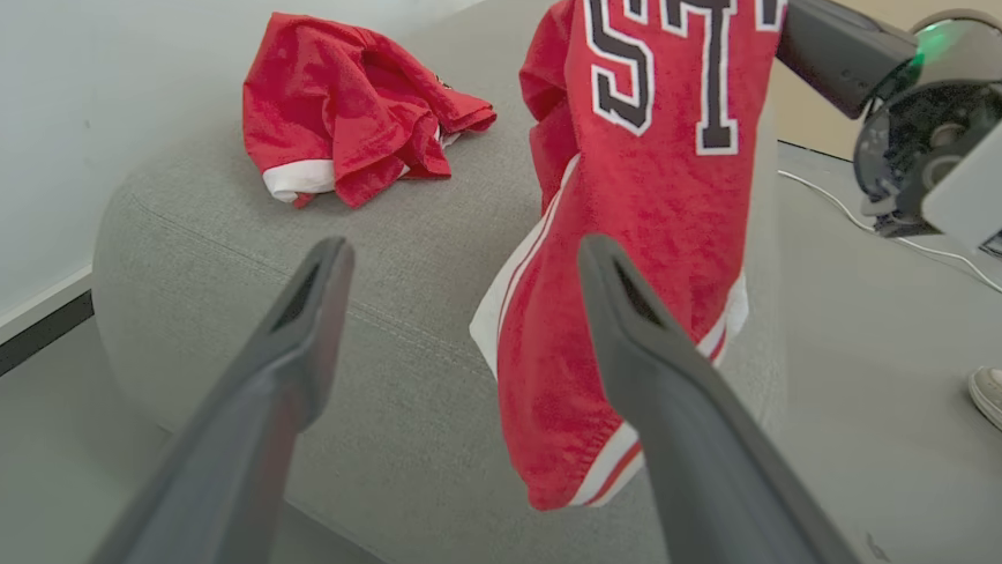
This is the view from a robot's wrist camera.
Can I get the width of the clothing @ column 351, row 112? 16.8 cm or so.
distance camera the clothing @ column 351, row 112 It's roughly 41.9 cm from the lens.
